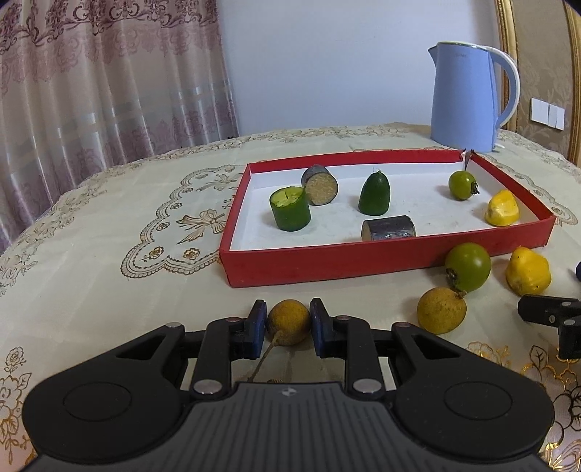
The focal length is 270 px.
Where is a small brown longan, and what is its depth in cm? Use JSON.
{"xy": [289, 320], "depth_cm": 13.3}
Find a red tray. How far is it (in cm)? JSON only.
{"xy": [327, 259], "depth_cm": 17.8}
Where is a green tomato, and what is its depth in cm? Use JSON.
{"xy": [462, 185], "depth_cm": 25.5}
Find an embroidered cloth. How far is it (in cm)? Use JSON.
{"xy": [109, 261], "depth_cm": 24.3}
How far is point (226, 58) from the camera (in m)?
1.096
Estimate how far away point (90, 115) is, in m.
0.630
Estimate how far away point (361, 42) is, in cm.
89.3
